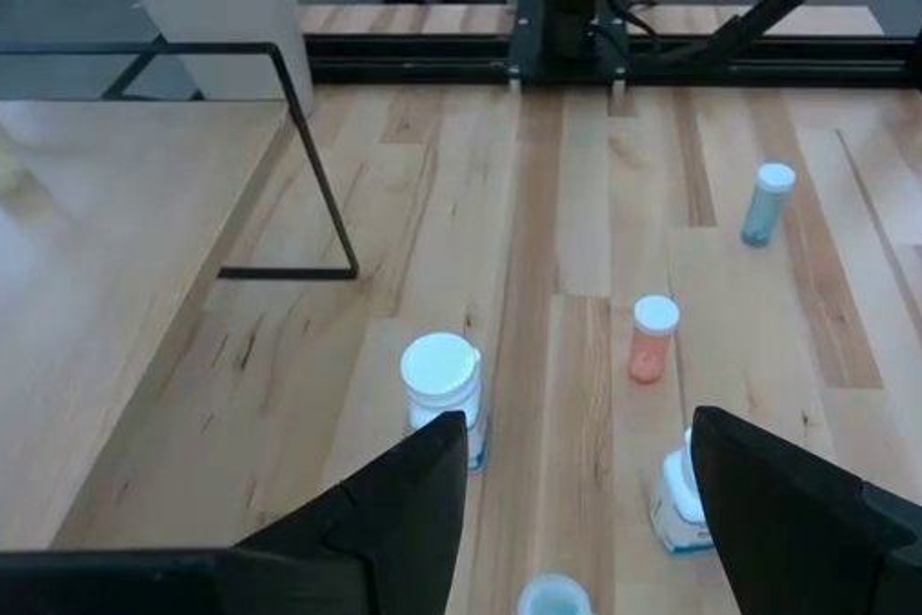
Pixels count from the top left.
Question: Suppose the white bottle near (439,361) was the goal and the gripper had been traveling to the left as the camera sees it. Has it overshot or stopped short?
Answer: stopped short

Question: Listing the white bottle near (439,361) and the reddish bottle near (657,312) by position from left to right, someone accidentally reversed the order. Which ended up first, the reddish bottle near (657,312) or the white bottle near (439,361)?
Answer: the reddish bottle

